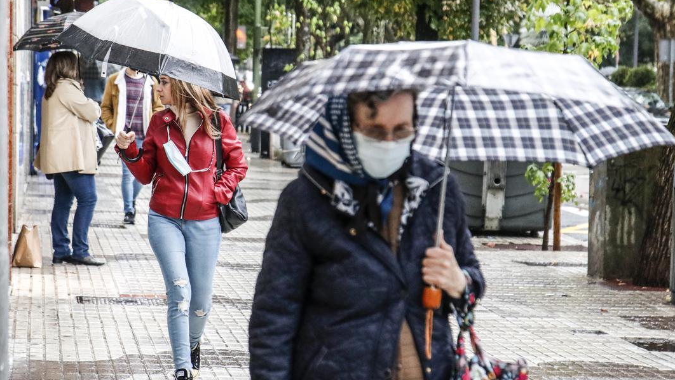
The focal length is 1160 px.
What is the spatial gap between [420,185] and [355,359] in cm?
47

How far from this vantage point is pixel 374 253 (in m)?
2.90

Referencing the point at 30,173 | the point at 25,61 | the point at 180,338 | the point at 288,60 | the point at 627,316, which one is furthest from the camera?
the point at 288,60

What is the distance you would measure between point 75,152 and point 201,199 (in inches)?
170

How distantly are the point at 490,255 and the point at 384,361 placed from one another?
9.95m

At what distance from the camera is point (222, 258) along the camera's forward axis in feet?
37.1

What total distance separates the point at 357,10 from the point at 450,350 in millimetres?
18494

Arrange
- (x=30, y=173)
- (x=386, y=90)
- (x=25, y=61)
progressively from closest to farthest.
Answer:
(x=386, y=90) < (x=25, y=61) < (x=30, y=173)

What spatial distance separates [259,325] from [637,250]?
8.75 m

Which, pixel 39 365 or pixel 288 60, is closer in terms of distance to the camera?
pixel 39 365

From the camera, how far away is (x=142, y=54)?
6131mm

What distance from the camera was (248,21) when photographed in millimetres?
44831

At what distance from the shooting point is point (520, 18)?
61.2 ft

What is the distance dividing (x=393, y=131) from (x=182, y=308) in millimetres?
3067

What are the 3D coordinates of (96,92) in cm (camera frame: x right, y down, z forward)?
(-402, -163, 1942)

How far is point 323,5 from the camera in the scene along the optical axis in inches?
1261

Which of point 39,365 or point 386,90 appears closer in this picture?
point 386,90

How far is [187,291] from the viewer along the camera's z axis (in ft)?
18.8

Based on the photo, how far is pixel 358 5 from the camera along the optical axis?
1968 centimetres

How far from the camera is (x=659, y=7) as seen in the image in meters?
33.6

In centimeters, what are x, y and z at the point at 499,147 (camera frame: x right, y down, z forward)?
(49, -13, 350)

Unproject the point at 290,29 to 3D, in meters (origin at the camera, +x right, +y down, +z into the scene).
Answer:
(-1.65, -5.67, 41.04)
